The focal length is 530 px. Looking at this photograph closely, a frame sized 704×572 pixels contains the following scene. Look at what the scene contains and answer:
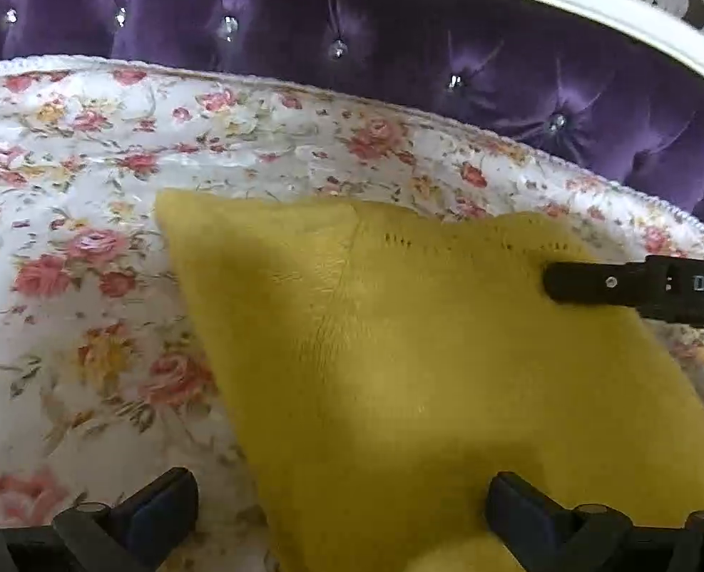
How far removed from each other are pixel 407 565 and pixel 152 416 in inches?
3.62

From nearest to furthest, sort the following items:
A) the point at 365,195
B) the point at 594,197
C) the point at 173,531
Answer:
the point at 173,531 → the point at 365,195 → the point at 594,197

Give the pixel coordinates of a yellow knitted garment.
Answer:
[420, 374]

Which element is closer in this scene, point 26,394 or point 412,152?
point 26,394

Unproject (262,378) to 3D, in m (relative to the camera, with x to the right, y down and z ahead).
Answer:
(-0.028, 0.029, 0.164)

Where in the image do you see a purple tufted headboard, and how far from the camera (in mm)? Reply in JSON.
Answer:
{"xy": [278, 39], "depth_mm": 407}

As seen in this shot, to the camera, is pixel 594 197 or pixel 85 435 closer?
pixel 85 435

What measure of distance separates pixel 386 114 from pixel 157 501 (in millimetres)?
344

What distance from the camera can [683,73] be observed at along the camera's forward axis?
1.367 feet

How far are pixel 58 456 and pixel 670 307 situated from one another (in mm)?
233

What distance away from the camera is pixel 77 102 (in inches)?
12.30

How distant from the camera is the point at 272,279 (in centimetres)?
18.8

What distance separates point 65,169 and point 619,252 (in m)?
0.38

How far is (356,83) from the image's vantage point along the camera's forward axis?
426 millimetres

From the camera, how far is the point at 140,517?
3.91 inches

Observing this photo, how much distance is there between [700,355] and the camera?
0.29m

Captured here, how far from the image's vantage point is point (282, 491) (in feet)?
0.46

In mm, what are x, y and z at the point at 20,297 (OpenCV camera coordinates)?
(-131, 1, 181)

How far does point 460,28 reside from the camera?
1.319ft
